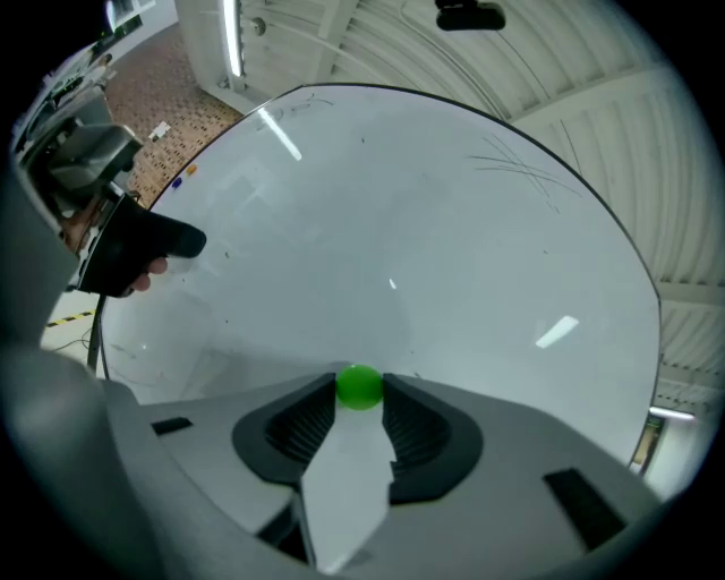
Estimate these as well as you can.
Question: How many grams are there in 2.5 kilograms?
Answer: There are 2,500 grams in 2.5 kilograms.

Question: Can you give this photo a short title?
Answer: Gripper Holding a Small Object Over a Whiteboard

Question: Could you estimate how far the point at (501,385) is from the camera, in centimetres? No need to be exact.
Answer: around 9 centimeters

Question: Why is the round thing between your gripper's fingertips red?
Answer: It isn't red; the round thing between the fingertips is green.

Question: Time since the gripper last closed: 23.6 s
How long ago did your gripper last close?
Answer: 23.6 s ago

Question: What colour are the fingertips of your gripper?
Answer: The fingertips of my gripper are black.

